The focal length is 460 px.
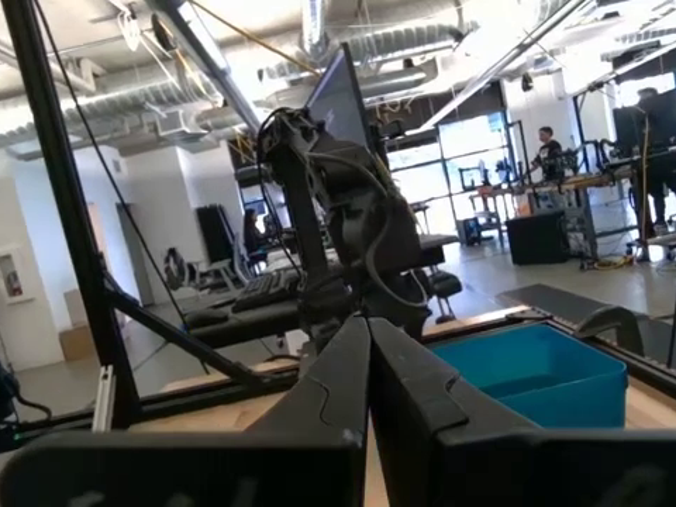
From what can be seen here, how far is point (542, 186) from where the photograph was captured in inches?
183.39

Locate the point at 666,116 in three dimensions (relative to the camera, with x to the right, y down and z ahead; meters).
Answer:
(2.601, -1.086, 3.641)

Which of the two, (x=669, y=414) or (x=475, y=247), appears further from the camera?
(x=475, y=247)

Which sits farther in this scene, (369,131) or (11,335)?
(11,335)

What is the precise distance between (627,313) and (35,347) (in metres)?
5.359

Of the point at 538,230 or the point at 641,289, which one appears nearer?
the point at 641,289

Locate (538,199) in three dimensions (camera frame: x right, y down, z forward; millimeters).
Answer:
(2137, -577, 4900)

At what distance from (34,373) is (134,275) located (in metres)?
1.367

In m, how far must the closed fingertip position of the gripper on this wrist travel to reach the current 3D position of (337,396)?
0.042

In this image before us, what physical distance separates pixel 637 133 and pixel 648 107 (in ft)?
0.678

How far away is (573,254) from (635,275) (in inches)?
35.84

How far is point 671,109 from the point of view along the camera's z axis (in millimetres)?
3620

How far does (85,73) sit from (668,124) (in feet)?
15.817

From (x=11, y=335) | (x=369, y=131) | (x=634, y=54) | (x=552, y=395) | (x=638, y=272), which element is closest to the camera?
(x=552, y=395)

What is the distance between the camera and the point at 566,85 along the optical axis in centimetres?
524.5

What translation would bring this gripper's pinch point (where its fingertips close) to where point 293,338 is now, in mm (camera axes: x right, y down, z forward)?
(-123, 201, 1064)

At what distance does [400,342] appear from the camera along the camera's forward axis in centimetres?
9.1

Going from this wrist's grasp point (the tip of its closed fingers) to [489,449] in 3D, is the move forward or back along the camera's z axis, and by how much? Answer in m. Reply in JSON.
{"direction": "back", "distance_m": 0.062}

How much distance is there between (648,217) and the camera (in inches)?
159.58

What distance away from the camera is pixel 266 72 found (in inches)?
168.62

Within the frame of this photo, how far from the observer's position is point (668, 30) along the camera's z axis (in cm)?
491.2

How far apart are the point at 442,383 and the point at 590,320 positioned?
0.707m

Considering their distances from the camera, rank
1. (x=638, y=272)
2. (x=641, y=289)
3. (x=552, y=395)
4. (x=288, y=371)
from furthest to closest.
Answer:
(x=638, y=272) → (x=641, y=289) → (x=288, y=371) → (x=552, y=395)

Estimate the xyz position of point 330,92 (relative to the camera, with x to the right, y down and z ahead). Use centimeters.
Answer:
(-2.3, -45.5, 128.8)

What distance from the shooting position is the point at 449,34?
14.271 feet

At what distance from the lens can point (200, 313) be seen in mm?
1165

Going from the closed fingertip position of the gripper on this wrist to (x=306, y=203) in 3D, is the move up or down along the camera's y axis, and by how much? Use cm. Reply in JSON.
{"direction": "up", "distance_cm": 10.1}
